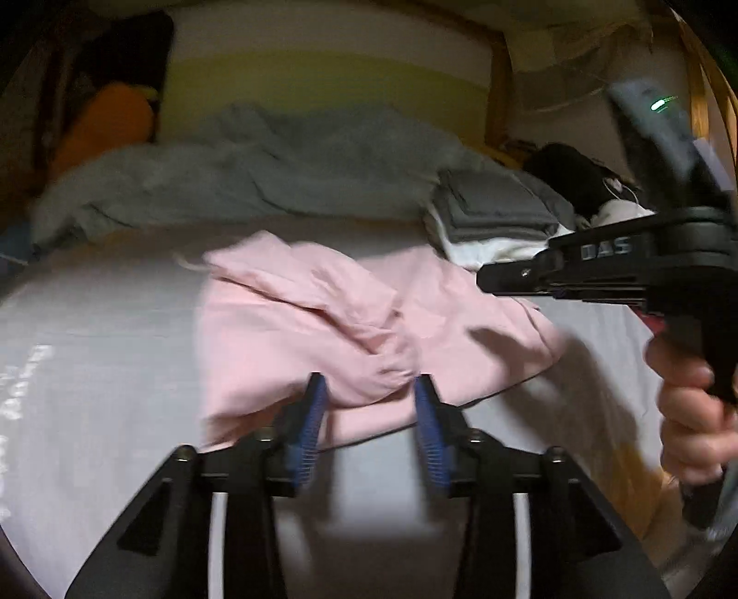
Does the spot at pixel column 566, row 368 appear deeper in the image than the spot at pixel column 479, row 147?
A: No
B: Yes

A

So how far away from us is the spot at pixel column 166, row 302 in this picture?
A: 11.5 cm
B: 2.7 cm
C: 5.6 cm
D: 23.6 cm

D

ok so the spot at pixel column 407, row 254 and the spot at pixel column 328, row 96, which one is further away from the camera in this shot
A: the spot at pixel column 407, row 254
B: the spot at pixel column 328, row 96

B

Distance of the spot at pixel column 502, row 315 from the lens?
A: 15.3 cm
B: 22.5 cm

B

Compute the norm of the vector from the spot at pixel column 521, row 119 to the spot at pixel column 166, row 302.
A: 139.1 cm
B: 221.1 cm

A

How far is the spot at pixel column 521, row 119 from me, looking through this camera?
A: 194.5 cm
B: 42.8 cm
C: 91.2 cm
D: 414.4 cm

C

